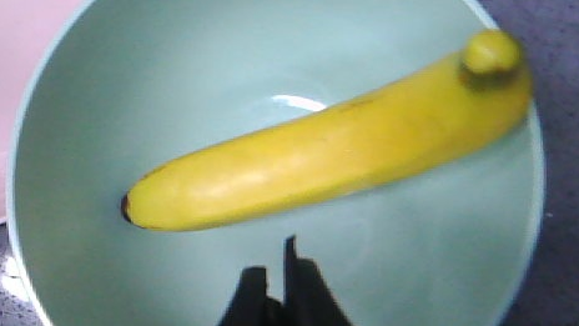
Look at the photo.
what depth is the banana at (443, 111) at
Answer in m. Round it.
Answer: Depth: 0.22 m.
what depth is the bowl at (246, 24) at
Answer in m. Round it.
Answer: Depth: 0.30 m.
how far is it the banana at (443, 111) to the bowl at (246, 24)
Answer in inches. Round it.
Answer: 5 in or so.
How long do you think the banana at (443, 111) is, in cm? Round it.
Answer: 17 cm, roughly.
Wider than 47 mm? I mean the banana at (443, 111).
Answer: no
